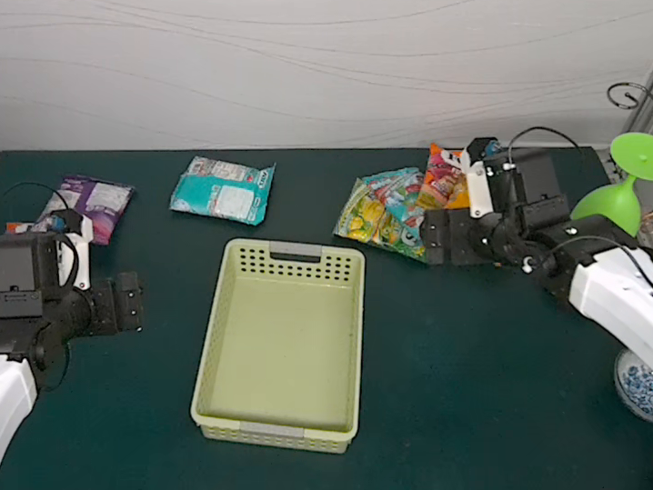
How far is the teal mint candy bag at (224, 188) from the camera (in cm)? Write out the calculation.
True size ≈ 17.2 cm
Edge pixels: (177, 180), (270, 195)
Size in the image = √((270 − 177)² + (195 − 180)²) = 94 px
Focal length ≈ 670 px
Distance from the camera = focal length × true size / size in the image = 670 × 17.2 / 94 = 122.6 cm
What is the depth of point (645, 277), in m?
0.563
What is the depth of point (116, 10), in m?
1.051
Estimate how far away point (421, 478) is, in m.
0.868
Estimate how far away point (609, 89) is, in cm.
86.2
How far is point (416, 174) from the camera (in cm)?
119.0
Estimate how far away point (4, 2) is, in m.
1.018
